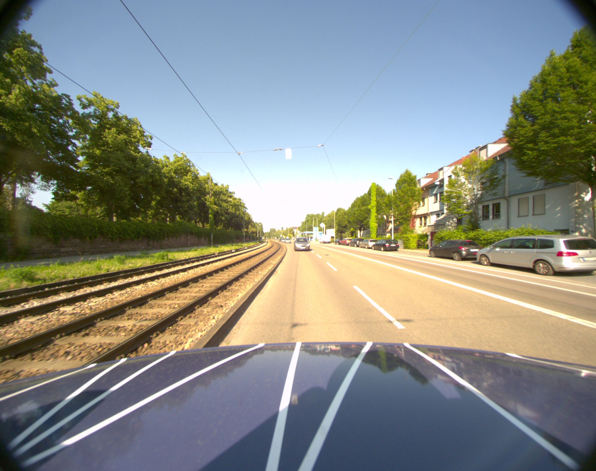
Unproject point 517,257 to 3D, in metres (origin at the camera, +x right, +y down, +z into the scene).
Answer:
(10.60, 0.93, 10.18)

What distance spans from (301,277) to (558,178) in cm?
1533

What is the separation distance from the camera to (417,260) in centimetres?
1690

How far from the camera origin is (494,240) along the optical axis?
49.3 feet

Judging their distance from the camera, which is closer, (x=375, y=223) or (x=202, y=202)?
(x=375, y=223)

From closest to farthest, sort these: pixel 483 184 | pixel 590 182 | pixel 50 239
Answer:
pixel 590 182 → pixel 50 239 → pixel 483 184

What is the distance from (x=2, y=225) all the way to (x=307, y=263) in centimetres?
1612

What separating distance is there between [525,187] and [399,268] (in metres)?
14.9

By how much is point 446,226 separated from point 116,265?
27476 millimetres

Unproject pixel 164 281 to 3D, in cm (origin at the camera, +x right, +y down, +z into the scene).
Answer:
(-535, 173, 832)

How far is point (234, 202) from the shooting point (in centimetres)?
5600

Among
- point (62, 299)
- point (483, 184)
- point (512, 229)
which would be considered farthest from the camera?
point (483, 184)

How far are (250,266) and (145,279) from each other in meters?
5.08

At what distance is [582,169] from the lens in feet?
37.2

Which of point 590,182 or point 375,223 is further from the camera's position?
point 375,223

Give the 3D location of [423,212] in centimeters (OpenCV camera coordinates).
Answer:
(1861, -373, 3141)

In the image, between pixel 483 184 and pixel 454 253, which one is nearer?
pixel 454 253

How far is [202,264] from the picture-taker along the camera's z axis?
13.4 metres

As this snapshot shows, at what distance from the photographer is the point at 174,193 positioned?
3250cm

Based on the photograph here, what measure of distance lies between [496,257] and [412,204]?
18694 millimetres

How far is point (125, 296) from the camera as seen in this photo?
19.9 feet

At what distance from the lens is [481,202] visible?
1837cm

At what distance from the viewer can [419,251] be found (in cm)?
2585
